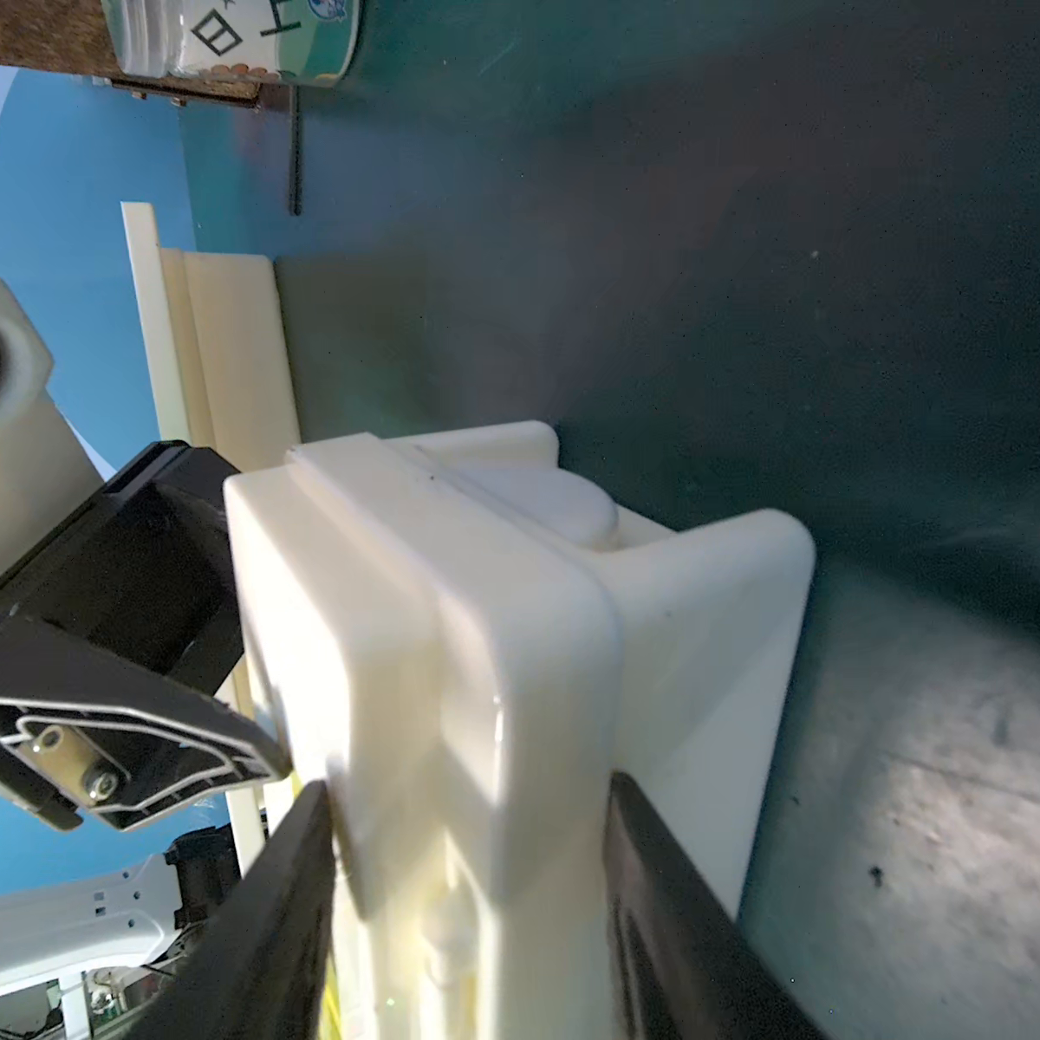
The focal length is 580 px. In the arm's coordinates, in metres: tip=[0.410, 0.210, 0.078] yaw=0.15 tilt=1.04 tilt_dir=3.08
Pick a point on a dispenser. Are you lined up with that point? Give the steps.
Dispenser: pixel (477, 628)
Spot straight below the gripper: (457, 830)
Gap right in the picture ≈ 0.006 m
Gap up in the picture ≈ 0.037 m
Picture right, in the arm's axes = (cos(yaw), sin(yaw)) = (cos(0.15), sin(0.15)) = (0.989, 0.149)
Picture up, in the arm's axes = (-sin(yaw), cos(yaw)) = (-0.149, 0.989)
Move = gap right × picture right + gap up × picture up = 0.006 × (0.989, 0.149) + 0.037 × (-0.149, 0.989) = (0.000, 0.037) m
New position = tip + move = (0.410, 0.210) + (0.000, 0.037) = (0.410, 0.247) m
Distance to move = √(0.000² + 0.037²) = 0.037 m
Lined up (within 0.02 m)? 0.037 ≥ 0.02, so no
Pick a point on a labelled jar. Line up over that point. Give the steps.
Labelled jar: pixel (235, 35)
Spot straight below the gripper: (457, 830)
Gap right in the picture ≈ -0.203 m
Gap up in the picture ≈ 0.171 m
Picture right, in the arm's axes = (cos(yaw), sin(yaw)) = (cos(0.15), sin(0.15)) = (0.989, 0.149)
Picture up, in the arm's axes = (-sin(yaw), cos(yaw)) = (-0.149, 0.989)
Move = gap right × picture right + gap up × picture up = -0.203 × (0.989, 0.149) + 0.171 × (-0.149, 0.989) = (-0.226, 0.139) m
New position = tip + move = (0.410, 0.210) + (-0.226, 0.139) = (0.184, 0.349) m
Distance to move = √((-0.226)² + 0.139²) = 0.265 m
Lined up to begin with (within 0.02 m)? 0.265 ≥ 0.02, so no
